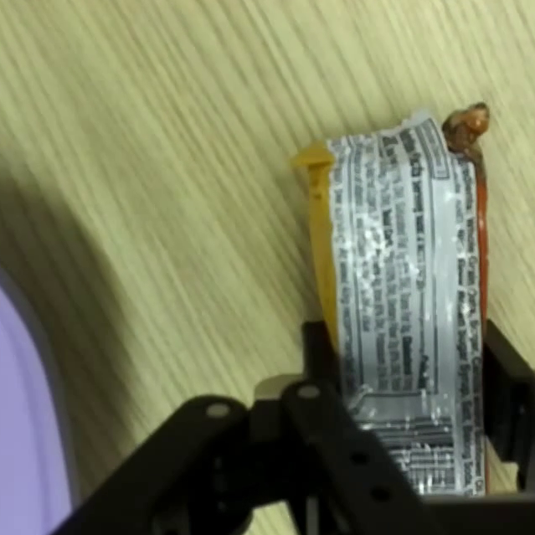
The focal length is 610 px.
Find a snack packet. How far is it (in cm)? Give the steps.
Pixel: (399, 177)
Endpoints: (320, 297), (486, 299)
Size in the image = √((486 - 320)² + (299 - 297)²) = 166 px
Physical size ≈ 3.8 cm
Depth = focal length × physical size / size in the image = 610 × 3.8 / 166 = 14.0 cm
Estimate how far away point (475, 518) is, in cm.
9.0
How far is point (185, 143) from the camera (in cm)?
16.5
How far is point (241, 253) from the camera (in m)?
0.172
